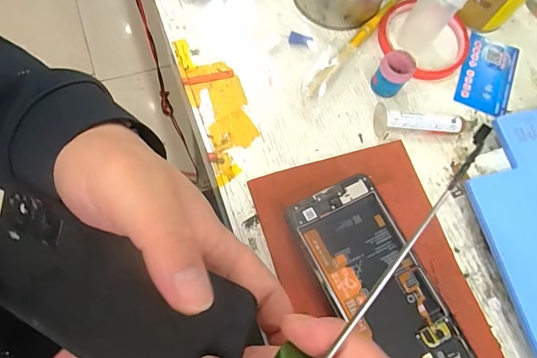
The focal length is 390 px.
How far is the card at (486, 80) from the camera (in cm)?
39.6
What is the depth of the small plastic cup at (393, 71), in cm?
36.2
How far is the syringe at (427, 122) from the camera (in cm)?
36.0
